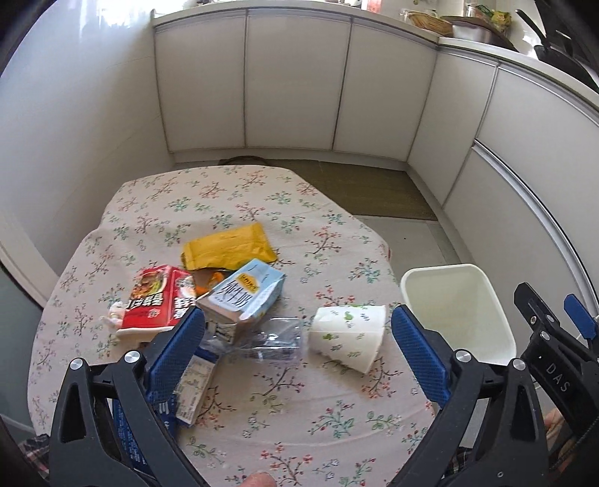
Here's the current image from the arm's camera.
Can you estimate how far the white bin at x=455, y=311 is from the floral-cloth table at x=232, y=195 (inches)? 21.2 in.
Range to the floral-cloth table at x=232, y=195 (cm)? 43.0 cm.
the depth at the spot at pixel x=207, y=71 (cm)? 68.0 cm.
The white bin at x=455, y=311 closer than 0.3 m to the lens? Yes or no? No.
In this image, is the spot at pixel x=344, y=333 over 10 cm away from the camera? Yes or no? Yes.
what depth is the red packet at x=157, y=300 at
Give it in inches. 7.6 in.
